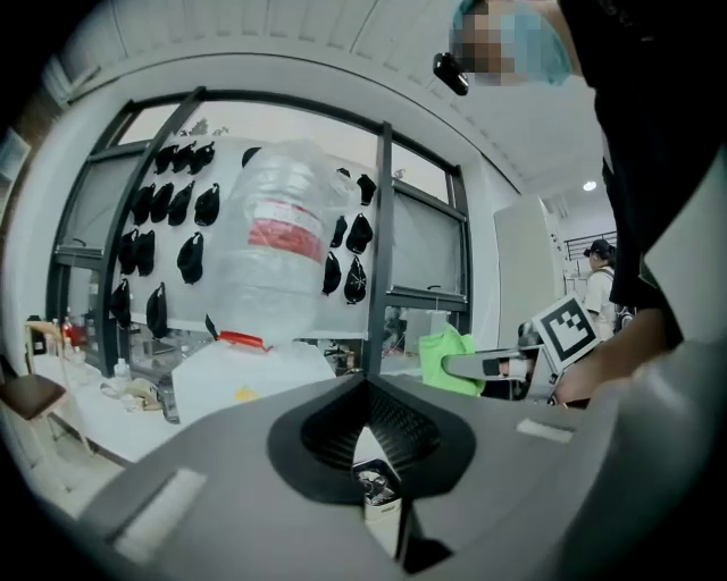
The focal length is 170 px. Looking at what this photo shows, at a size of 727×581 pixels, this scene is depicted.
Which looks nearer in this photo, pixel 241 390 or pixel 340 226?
pixel 241 390

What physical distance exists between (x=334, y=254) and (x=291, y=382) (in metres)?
0.836

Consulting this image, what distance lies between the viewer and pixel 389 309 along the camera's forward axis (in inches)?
44.70

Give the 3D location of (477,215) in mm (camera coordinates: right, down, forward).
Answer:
(1077, -708, 1375)

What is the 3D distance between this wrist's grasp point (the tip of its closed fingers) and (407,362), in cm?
122.4

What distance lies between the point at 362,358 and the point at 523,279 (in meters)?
1.249

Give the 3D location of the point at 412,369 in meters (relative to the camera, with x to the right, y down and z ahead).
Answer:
(0.372, 0.609, 1.206)

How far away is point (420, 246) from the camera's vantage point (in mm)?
1201

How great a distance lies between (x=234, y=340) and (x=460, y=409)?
0.366 m

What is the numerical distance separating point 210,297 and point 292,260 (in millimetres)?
186

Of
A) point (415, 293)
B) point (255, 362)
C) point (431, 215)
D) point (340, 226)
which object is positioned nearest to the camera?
point (255, 362)

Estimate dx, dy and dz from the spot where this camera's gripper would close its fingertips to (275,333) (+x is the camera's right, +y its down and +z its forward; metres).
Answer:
(-0.178, 0.031, 0.193)

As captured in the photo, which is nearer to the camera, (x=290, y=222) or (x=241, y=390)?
(x=241, y=390)

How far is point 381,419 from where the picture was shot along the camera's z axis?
0.280 feet

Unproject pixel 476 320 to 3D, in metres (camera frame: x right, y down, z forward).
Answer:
(0.941, 0.261, 1.272)

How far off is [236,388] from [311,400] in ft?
0.869

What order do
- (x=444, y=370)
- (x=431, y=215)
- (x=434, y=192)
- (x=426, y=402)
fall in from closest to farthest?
1. (x=426, y=402)
2. (x=444, y=370)
3. (x=431, y=215)
4. (x=434, y=192)

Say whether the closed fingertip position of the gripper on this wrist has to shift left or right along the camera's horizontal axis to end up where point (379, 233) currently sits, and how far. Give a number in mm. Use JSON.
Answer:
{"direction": "right", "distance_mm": 93}

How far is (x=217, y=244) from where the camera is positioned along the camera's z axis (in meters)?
0.270

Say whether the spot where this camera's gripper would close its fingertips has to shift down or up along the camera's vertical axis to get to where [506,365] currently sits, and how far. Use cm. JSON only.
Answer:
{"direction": "down", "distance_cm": 3.6}

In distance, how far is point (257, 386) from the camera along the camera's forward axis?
0.238 meters

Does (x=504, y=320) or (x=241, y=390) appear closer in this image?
(x=241, y=390)

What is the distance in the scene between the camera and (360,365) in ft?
3.334

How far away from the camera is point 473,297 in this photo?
1.322m

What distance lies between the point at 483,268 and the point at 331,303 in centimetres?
126.6

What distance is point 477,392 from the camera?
18.3cm

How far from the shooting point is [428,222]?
126.6cm
